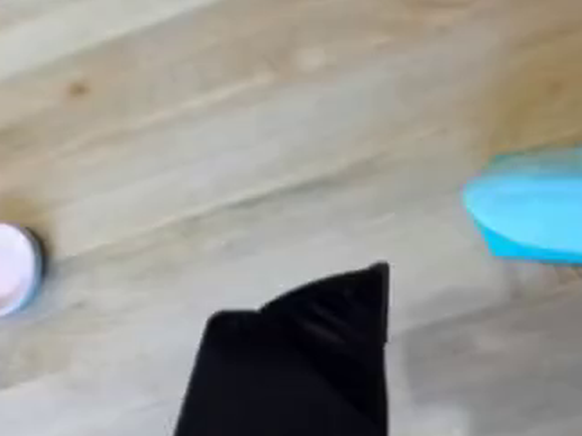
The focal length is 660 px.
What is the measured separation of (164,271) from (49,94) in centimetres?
20.8

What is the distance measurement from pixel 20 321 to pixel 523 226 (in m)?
0.428

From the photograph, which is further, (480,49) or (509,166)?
(480,49)

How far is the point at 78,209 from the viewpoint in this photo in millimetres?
602

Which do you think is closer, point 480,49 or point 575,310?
point 575,310

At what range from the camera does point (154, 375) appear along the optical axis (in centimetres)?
54.4

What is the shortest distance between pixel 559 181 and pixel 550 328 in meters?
0.125

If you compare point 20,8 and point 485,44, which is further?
point 20,8

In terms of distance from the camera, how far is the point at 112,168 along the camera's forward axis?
0.600 metres

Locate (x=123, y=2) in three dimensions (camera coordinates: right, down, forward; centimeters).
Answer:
(-14.8, -19.5, 63.3)

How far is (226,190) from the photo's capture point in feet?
1.829

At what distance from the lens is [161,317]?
21.75 inches

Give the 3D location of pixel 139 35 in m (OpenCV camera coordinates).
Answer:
(-0.132, -0.163, 0.620)

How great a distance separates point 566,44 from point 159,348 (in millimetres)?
401

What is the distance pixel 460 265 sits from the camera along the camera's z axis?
18.85 inches

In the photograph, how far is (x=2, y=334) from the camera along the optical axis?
1.967 feet

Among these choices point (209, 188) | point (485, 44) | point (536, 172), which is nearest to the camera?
point (536, 172)

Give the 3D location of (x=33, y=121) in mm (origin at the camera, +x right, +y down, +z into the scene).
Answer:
(-229, -86, 639)

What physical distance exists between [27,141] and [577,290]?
19.41 inches

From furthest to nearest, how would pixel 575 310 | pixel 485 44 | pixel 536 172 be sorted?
pixel 485 44 > pixel 575 310 > pixel 536 172

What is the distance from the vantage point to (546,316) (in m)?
0.450

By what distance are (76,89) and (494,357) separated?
0.436 m

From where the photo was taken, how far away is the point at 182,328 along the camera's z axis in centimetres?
54.4
